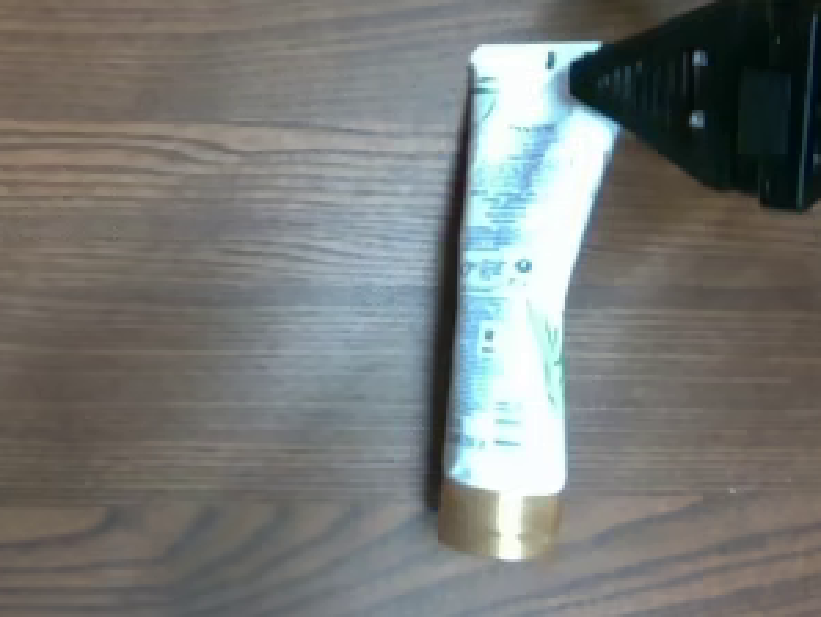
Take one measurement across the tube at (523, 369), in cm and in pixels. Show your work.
True size ≈ 20.8 cm
Edge pixels: (510, 560), (547, 46)
Size in pixels = √((547 - 510)² + (560 - 46)²) = 515 px
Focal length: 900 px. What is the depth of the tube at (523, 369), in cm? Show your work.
Depth = focal length × true size / size in pixels = 900 × 20.8 / 515 = 36.3 cm
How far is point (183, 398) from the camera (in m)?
0.379
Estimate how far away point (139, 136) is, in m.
0.392
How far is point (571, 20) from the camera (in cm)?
41.4
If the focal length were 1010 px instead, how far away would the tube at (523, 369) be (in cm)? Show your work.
Depth = focal length × true size / size in pixels = 1010 × 20.8 / 515 = 40.8 cm
